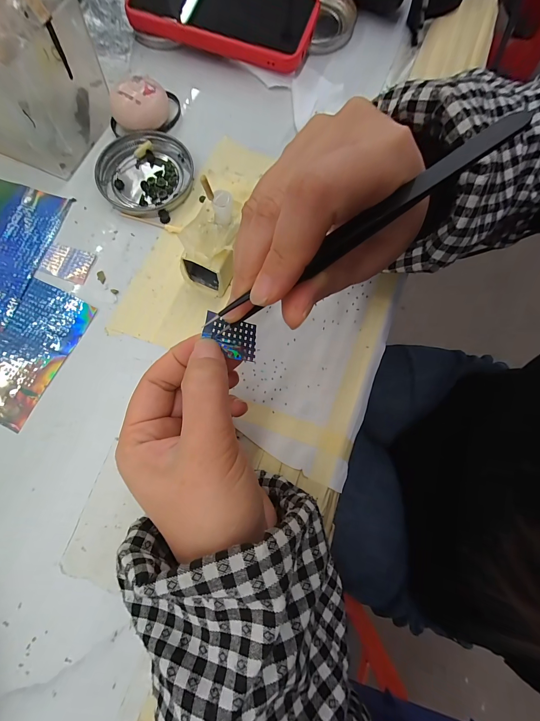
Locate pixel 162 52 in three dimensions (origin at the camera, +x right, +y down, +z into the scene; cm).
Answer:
(-10.5, -28.9, 30.9)

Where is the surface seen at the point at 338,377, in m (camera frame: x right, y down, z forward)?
(0.049, 0.016, 0.220)

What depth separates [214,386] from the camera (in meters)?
0.121

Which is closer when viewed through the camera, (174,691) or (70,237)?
(174,691)

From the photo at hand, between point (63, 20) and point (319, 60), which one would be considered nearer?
point (63, 20)

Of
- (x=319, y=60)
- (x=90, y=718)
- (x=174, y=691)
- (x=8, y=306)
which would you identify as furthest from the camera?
(x=319, y=60)

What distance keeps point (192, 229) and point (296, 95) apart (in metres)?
0.193

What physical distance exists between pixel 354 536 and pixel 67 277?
13.84 inches

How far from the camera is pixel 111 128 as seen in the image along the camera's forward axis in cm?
27.1

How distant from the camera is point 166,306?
0.229m

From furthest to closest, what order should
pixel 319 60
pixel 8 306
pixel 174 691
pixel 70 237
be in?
pixel 319 60
pixel 70 237
pixel 8 306
pixel 174 691

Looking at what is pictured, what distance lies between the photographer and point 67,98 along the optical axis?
240 mm

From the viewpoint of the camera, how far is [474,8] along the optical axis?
1.157 feet

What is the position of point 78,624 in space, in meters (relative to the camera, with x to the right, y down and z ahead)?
(-0.120, 0.166, 0.155)

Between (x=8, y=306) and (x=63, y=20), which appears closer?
(x=8, y=306)

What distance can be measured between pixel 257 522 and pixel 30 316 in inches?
8.99

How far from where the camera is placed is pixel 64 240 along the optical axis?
0.783ft

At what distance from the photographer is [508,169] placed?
0.193m

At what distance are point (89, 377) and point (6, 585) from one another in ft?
0.469

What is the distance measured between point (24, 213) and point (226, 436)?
272 mm

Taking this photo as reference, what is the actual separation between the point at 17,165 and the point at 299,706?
16.52 inches

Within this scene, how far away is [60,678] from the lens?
146mm

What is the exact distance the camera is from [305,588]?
115 millimetres
